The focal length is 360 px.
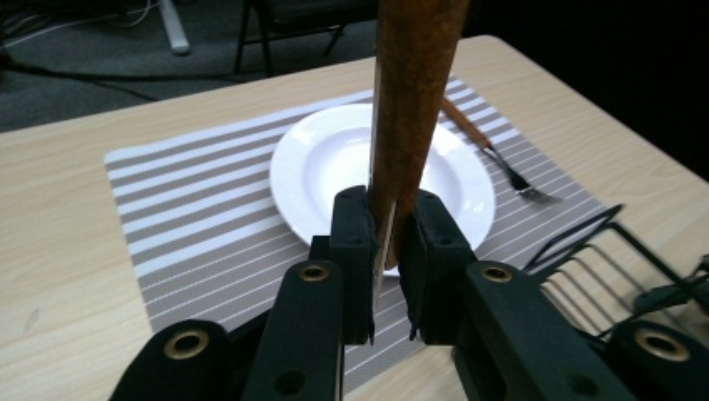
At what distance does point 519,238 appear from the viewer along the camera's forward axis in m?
0.354

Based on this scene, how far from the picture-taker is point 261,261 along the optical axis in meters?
0.306

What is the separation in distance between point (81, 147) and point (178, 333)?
394 millimetres

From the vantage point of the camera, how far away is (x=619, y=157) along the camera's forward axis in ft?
1.493

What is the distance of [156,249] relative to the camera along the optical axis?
11.83 inches

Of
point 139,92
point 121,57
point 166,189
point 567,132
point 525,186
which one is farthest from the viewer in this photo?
point 121,57

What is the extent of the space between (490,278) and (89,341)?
29.1 centimetres

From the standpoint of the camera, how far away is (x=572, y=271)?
341 millimetres

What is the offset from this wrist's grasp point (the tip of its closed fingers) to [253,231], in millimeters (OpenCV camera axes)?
(-100, 20, 209)

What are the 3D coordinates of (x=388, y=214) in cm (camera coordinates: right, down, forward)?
(0.8, 0.3, 8.9)

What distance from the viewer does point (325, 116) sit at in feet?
1.251

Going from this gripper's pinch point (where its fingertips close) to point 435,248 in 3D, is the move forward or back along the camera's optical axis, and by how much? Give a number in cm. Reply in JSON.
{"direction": "back", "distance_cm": 3.6}

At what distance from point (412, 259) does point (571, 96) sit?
56.8 centimetres

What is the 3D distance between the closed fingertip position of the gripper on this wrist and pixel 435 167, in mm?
275

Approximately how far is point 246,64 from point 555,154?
146.7 centimetres

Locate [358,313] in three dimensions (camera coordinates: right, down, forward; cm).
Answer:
(0.1, 2.4, 7.9)

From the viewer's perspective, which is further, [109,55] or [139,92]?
[109,55]

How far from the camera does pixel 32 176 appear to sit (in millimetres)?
331

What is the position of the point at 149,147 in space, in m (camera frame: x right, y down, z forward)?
(-0.210, -0.054, 0.369)

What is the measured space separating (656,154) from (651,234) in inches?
6.08

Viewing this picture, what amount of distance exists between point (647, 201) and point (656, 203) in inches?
0.40

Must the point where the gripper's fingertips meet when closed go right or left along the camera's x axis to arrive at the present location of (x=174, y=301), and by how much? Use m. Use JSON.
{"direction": "left", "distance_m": 0.147}

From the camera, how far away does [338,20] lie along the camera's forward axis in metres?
1.131

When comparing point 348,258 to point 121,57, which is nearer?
point 348,258

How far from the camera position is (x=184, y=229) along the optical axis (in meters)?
0.315

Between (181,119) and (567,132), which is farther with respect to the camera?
(567,132)

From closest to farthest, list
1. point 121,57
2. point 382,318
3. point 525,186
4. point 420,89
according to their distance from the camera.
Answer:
point 420,89 < point 382,318 < point 525,186 < point 121,57
